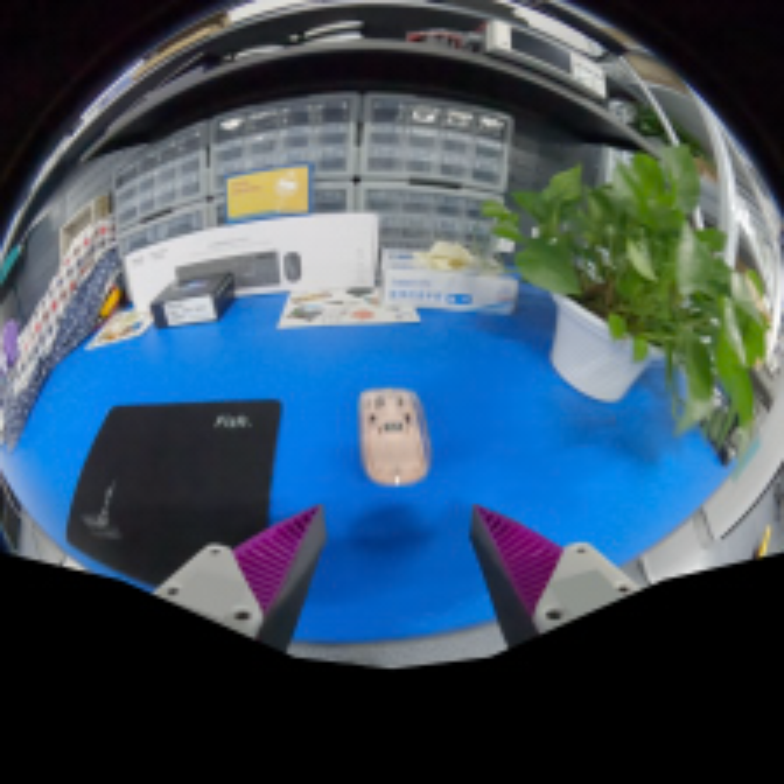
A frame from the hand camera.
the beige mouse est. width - 0.05 m
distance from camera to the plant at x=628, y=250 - 0.18 m
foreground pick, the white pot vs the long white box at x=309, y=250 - the white pot
